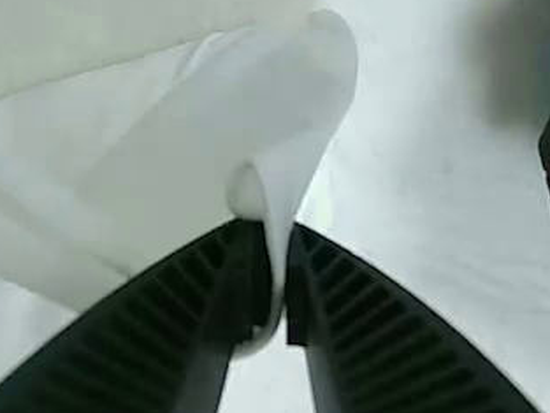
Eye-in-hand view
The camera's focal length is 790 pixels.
How far does the white shirt at <213, 130> sit from the point at <51, 72>? [cm] Close to 7.9 centimetres.
If I'm looking through this camera, how far away is the white shirt at <213, 130>? [cm] The camera is 16.8 centimetres from the white shirt at <213, 130>.
How far would I have to move to get from the point at <540, 354> to the point at <322, 311> in a straight line? [cm] It comes to 17.8 centimetres.
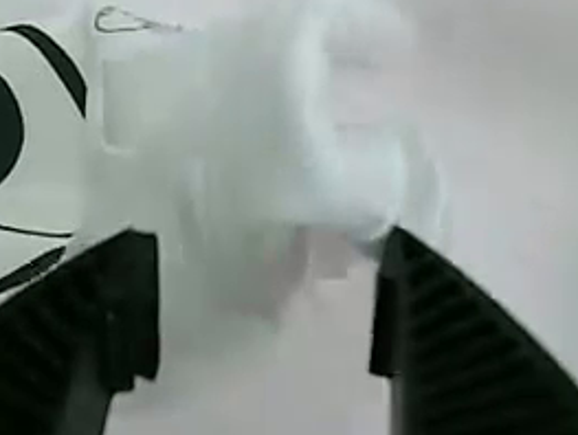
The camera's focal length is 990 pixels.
How far does the point at <40, 7> sit from the point at <381, 97>? [cm] Close to 10.1 centimetres.
If I'm looking through this camera, how far away is the point at <128, 418>? [cm] The camera is 28.8 centimetres from the point at <128, 418>.
How far would I have to move to get from the point at <128, 418> to the point at <75, 376> in a straight line? [cm] It comes to 18.6 centimetres.
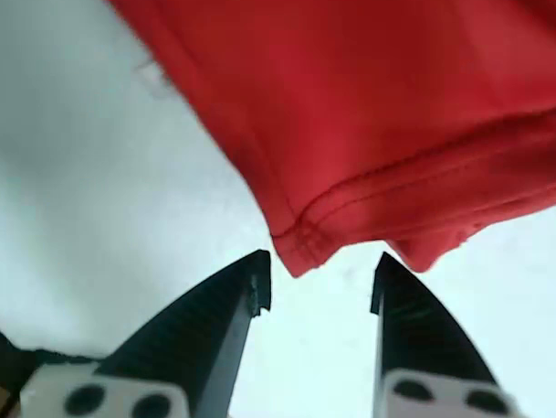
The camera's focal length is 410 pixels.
How far does the red shirt at <357, 96> sit from the point at <143, 302>? [cm] Close to 12.5 centimetres.
If I'm looking through this camera, how far away is the point at <224, 145>? [cm] The camera is 13.5 centimetres from the point at <224, 145>.
How far would I have to move to get from the point at <123, 329> to the point at <87, 407> in a straight line? [cm] It comes to 12.9 centimetres.
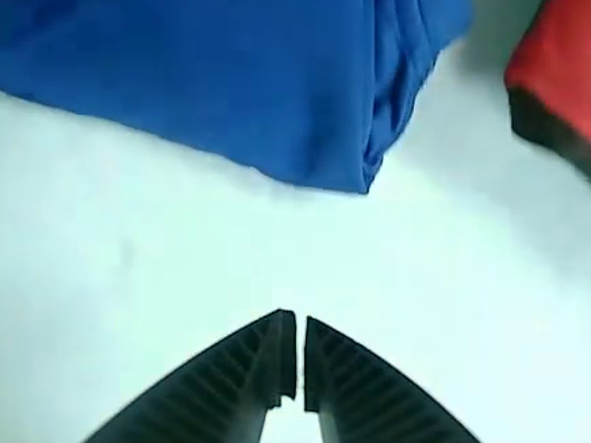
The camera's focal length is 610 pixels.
How far does the point at <433, 154> sit from the point at <395, 258>? [cm] Close to 4.1 centimetres.
If I'm looking through this camera, how far away is the point at <137, 99>? [cm] The camera is 20.9 centimetres from the point at <137, 99>.
How far would I have to move to get from the point at <392, 177> to the point at <502, 251> in a straight line? [cm] It comes to 5.1 centimetres.
